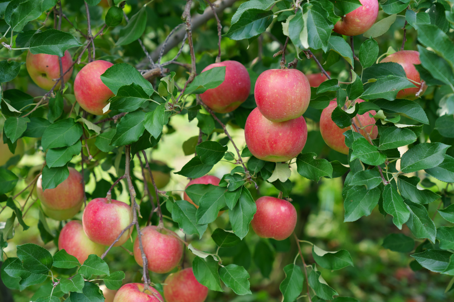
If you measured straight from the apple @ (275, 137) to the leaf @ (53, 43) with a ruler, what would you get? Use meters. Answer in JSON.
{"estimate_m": 0.349}
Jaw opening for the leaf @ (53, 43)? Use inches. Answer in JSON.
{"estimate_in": 1.5}
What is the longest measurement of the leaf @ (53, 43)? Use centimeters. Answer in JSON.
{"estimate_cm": 7.0}
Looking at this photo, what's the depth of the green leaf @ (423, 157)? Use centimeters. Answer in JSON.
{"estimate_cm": 58.6}
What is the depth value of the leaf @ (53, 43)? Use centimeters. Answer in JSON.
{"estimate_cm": 66.7}
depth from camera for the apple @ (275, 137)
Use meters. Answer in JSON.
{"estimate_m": 0.648}
